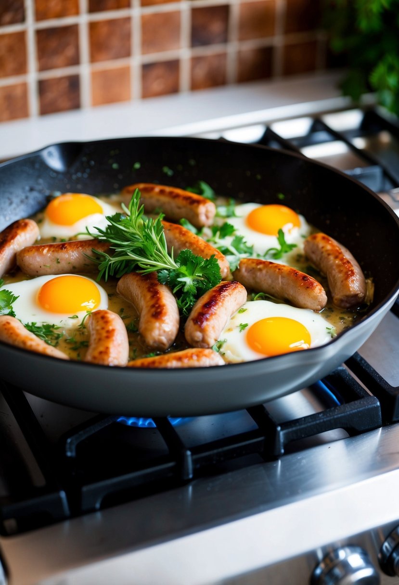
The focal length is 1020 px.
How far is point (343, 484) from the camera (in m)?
0.742
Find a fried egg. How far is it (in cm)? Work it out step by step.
Pixel: (272, 332)
Endpoints: (219, 337), (330, 324)
Size in pixels = sqrt((330 - 219)^2 + (337 - 324)^2) = 112 px
Physical size ≈ 9.3 cm
Distance from the camera = focal length * physical size / size in pixels = 1020 * 9.3 / 112 = 84.7 cm
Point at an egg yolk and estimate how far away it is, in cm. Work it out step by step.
Pixel: (277, 336)
Endpoints: (246, 336), (310, 336)
Size in pixels = 310 - 246 = 64 px
Physical size ≈ 5.2 cm
Distance from the camera = focal length * physical size / size in pixels = 1020 * 5.2 / 64 = 82.9 cm
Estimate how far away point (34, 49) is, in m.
1.144
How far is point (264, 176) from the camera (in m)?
1.042
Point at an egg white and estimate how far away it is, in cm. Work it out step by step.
Pixel: (263, 311)
Endpoints: (219, 337), (323, 317)
Size in pixels = sqrt((323 - 219)^2 + (337 - 317)^2) = 106 px
Physical size ≈ 9.0 cm
Distance from the camera = focal length * physical size / size in pixels = 1020 * 9.0 / 106 = 86.6 cm
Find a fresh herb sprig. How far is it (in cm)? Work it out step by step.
Pixel: (152, 256)
Endpoints: (95, 227), (209, 288)
Size in pixels = sqrt((209 - 95)^2 + (288 - 227)^2) = 129 px
Physical size ≈ 11.1 cm
Distance from the camera = focal length * physical size / size in pixels = 1020 * 11.1 / 129 = 87.8 cm
